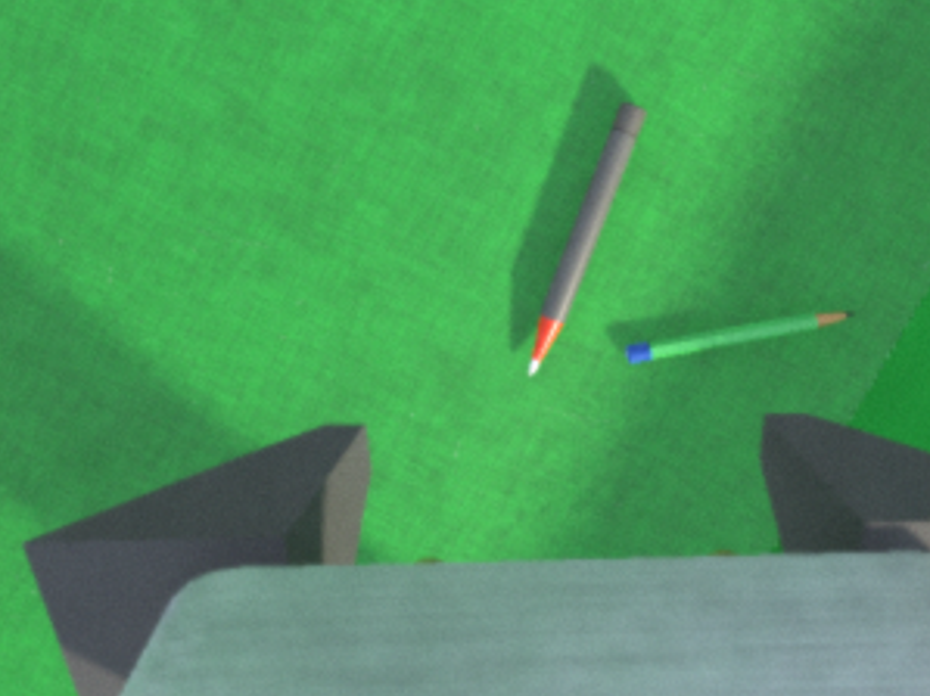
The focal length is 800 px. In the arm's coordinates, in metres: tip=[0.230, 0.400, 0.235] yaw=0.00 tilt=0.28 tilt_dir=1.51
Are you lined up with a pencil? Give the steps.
Pencil: pixel (729, 337)
Where the gripper would land: (542, 259)
Gap right in the image ≈ 0.094 m
Gap up in the image ≈ -0.041 m
Image right, in the arm's axes = (cos(yaw), sin(yaw)) = (cos(0.00), sin(0.00)) = (1.000, 0.000)
Image up, in the arm's axes = (-sin(yaw), cos(yaw)) = (0.000, 1.000)
Move = gap right × image right + gap up × image up = 0.094 × (1.000, 0.000) + (-0.041) × (0.000, 1.000) = (0.094, -0.041) m
New position = tip + move = (0.230, 0.400) + (0.094, -0.041) = (0.324, 0.359) m
Distance to move = √(0.094² + (-0.041)²) = 0.103 m
Lined up (within 0.02 m)? 0.103 ≥ 0.02, so no
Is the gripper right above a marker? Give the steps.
Marker: pixel (589, 225)
Where the gripper would land: (542, 259)
Gap right in the image ≈ 0.023 m
Gap up in the image ≈ 0.018 m
Image right, in the arm's axes = (cos(yaw), sin(yaw)) = (cos(0.00), sin(0.00)) = (1.000, 0.000)
Image up, in the arm's axes = (-sin(yaw), cos(yaw)) = (0.000, 1.000)
Move = gap right × image right + gap up × image up = 0.023 × (1.000, 0.000) + 0.018 × (0.000, 1.000) = (0.023, 0.018) m
New position = tip + move = (0.230, 0.400) + (0.023, 0.018) = (0.253, 0.418) m
Distance to move = √(0.023² + 0.018²) = 0.029 m
Lined up (within 0.02 m)? 0.029 ≥ 0.02, so no
